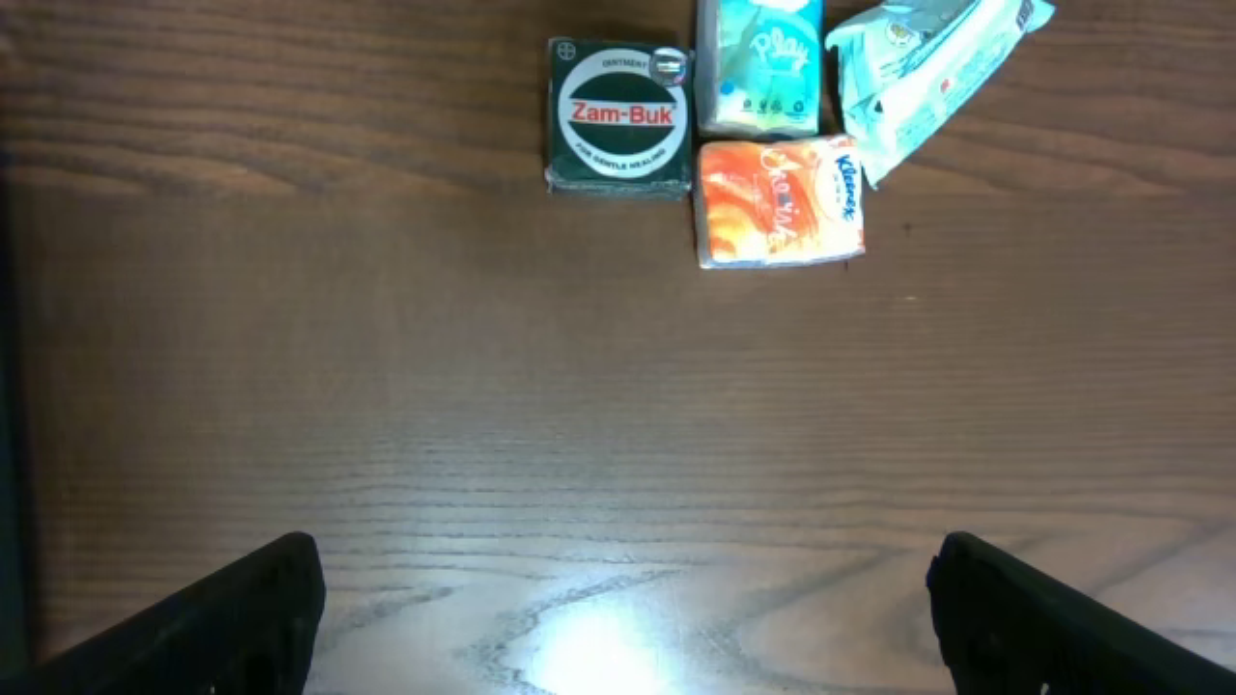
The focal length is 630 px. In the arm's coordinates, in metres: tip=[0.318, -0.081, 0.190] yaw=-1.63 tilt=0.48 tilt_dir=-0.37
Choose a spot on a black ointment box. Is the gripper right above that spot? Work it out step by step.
Black ointment box: pixel (620, 95)
Spot straight below the gripper: (554, 419)
Gap right in the picture ≈ 0.026 m
Gap up in the picture ≈ 0.143 m
Picture right, in the arm's axes = (cos(yaw), sin(yaw)) = (cos(-1.63), sin(-1.63)) = (-0.059, -0.998)
Picture up, in the arm's axes = (-sin(yaw), cos(yaw)) = (0.998, -0.059)
Move = gap right × picture right + gap up × picture up = 0.026 × (-0.059, -0.998) + 0.143 × (0.998, -0.059) = (0.141, -0.034) m
Target = tip + move = (0.318, -0.081) + (0.141, -0.034) = (0.459, -0.115) m
Length of the move = √(0.141² + (-0.034)²) = 0.145 m
Lined up (within 0.02 m)? 0.145 ≥ 0.02, so no
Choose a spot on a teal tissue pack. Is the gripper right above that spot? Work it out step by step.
Teal tissue pack: pixel (758, 47)
Spot straight below the gripper: (554, 419)
Gap right in the picture ≈ 0.083 m
Gap up in the picture ≈ 0.163 m
Picture right, in the arm's axes = (cos(yaw), sin(yaw)) = (cos(-1.63), sin(-1.63)) = (-0.059, -0.998)
Picture up, in the arm's axes = (-sin(yaw), cos(yaw)) = (0.998, -0.059)
Move = gap right × picture right + gap up × picture up = 0.083 × (-0.059, -0.998) + 0.163 × (0.998, -0.059) = (0.158, -0.092) m
Target = tip + move = (0.318, -0.081) + (0.158, -0.092) = (0.476, -0.173) m
Length of the move = √(0.158² + (-0.092)²) = 0.183 m
Lined up (within 0.02 m)? 0.183 ≥ 0.02, so no
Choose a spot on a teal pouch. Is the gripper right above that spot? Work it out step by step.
Teal pouch: pixel (924, 49)
Spot straight below the gripper: (554, 419)
Gap right in the picture ≈ 0.154 m
Gap up in the picture ≈ 0.163 m
Picture right, in the arm's axes = (cos(yaw), sin(yaw)) = (cos(-1.63), sin(-1.63)) = (-0.059, -0.998)
Picture up, in the arm's axes = (-sin(yaw), cos(yaw)) = (0.998, -0.059)
Move = gap right × picture right + gap up × picture up = 0.154 × (-0.059, -0.998) + 0.163 × (0.998, -0.059) = (0.154, -0.163) m
Target = tip + move = (0.318, -0.081) + (0.154, -0.163) = (0.472, -0.244) m
Length of the move = √(0.154² + (-0.163)²) = 0.224 m
Lined up (within 0.02 m)? 0.224 ≥ 0.02, so no
